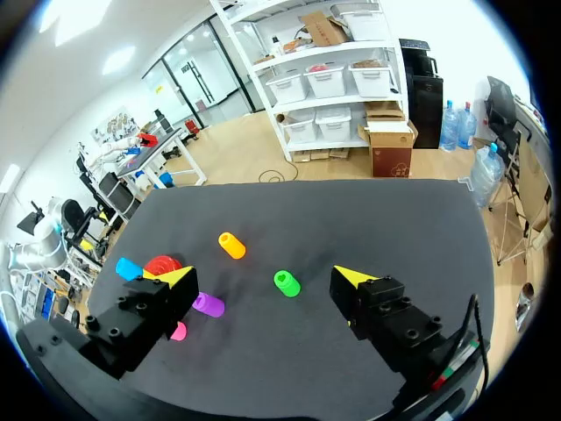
The real-world distance between the point at x=351, y=268 and the point at x=157, y=104 is approximately 6.02 meters.
Looking through the camera, the point at x=351, y=268 is about 0.25 meters away.
From the camera's viewpoint, the closer of the point at x=152, y=103 and the point at x=287, y=360 is the point at x=287, y=360.
The camera sees the point at x=157, y=104 at a depth of 4.13 meters.
Of the point at x=242, y=115 and the point at x=357, y=140, the lower depth value goes to the point at x=357, y=140.
The picture puts the point at x=330, y=140 at a depth of 1.54 meters.
